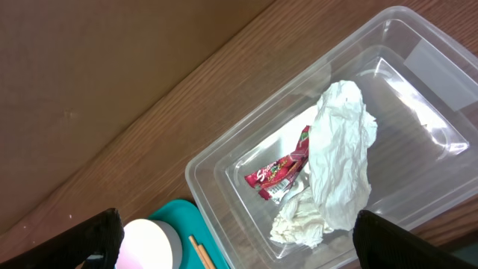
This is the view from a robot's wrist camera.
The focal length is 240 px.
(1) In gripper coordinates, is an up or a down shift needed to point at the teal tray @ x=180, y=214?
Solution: down
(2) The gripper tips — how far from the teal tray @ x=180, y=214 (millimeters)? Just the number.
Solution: 364
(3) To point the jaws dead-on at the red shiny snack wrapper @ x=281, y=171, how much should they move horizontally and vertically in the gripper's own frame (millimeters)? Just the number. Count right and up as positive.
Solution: +59, -113
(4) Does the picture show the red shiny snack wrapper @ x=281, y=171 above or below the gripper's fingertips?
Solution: above
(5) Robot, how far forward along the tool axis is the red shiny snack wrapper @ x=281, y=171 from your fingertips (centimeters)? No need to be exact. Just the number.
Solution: 21
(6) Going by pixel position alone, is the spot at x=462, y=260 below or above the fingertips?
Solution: below
